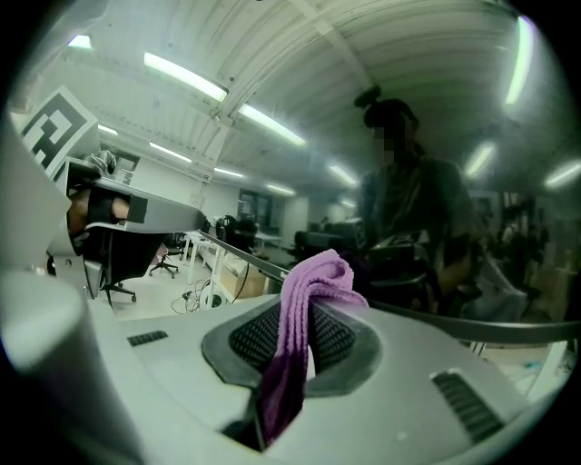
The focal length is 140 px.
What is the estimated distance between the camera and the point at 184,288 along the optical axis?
178.2 cm

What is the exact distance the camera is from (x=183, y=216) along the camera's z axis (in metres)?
0.116

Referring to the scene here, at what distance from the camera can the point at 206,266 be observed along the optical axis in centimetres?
309.7

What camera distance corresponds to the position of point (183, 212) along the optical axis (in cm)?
11.6

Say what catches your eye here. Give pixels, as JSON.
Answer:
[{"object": "cloth", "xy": [304, 310]}, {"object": "glass", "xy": [436, 237]}]

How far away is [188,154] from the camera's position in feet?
9.137

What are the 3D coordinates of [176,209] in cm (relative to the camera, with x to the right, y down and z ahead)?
(-11.4, -2.1, 10.7)

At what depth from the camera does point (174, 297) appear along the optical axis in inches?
56.97

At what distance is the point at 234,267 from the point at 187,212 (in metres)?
0.828

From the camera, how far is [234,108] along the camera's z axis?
5.258 ft

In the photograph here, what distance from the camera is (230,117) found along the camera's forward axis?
5.857 feet

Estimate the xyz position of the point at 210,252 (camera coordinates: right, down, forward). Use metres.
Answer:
(-2.024, 0.520, 2.956)
